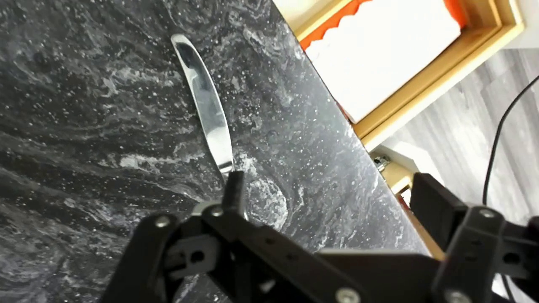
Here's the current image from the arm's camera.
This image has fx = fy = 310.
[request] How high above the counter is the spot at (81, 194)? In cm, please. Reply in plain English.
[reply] Its height is 0.0 centimetres.
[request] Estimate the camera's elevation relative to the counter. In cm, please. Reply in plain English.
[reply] The camera is at 26.4 centimetres.
